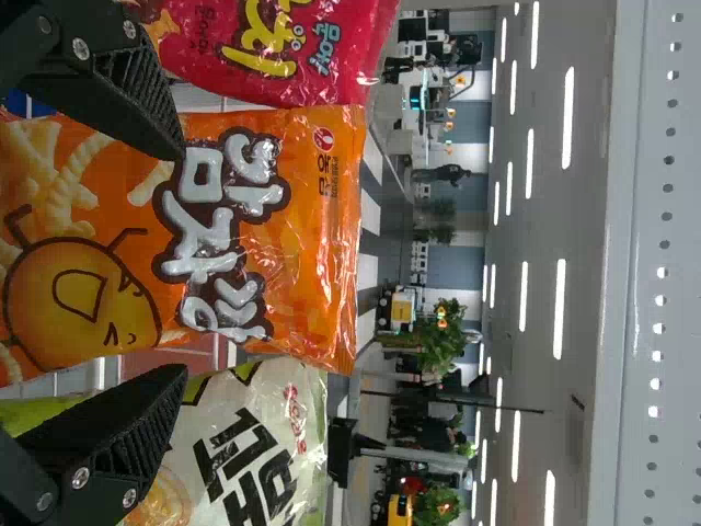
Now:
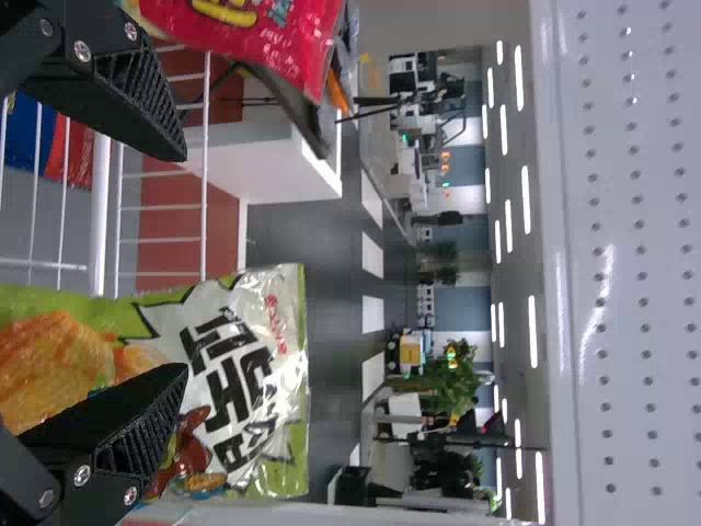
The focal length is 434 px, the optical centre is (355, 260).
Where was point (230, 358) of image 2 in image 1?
[248, 473]
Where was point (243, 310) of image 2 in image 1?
[261, 409]
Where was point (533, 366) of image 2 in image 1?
[522, 330]
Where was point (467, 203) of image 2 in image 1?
[468, 161]
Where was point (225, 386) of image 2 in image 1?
[242, 504]
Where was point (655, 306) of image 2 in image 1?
out of view
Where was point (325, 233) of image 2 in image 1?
hidden
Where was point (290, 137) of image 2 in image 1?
hidden
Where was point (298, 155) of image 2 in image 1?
hidden
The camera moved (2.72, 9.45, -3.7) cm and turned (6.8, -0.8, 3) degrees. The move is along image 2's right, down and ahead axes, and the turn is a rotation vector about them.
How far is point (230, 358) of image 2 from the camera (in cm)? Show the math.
Match in image 1: (248, 473)
Lens distortion: small
With the camera's turn undone = (248, 473) rotated by (-6.8, 0.8, -3) degrees = (261, 546)
Parallax in y = 546 - 358 = 188 px
Pixels from centre = 546 - 260 = 286 px
Depth = (focal length × move down - pixels from centre × move ahead) / parallax = (434 × 9.45 - 286 × (-3.7)) / 188 = (4101.3 - (-1058.2)) / 188 = 5159.5 / 188 = 27.4 cm
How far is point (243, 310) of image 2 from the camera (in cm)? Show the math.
Match in image 1: (261, 409)
Lens distortion: small
With the camera's turn undone = (261, 409) rotated by (-6.8, 0.8, -3) degrees = (272, 474)
Parallax in y = 474 - 310 = 164 px
Pixels from centre = 474 - 260 = 214 px
Depth = (focal length × move down - pixels from centre × move ahead) / parallax = (434 × 9.45 - 214 × (-3.7)) / 164 = (4101.3 - (-791.8)) / 164 = 4893.1 / 164 = 29.8 cm
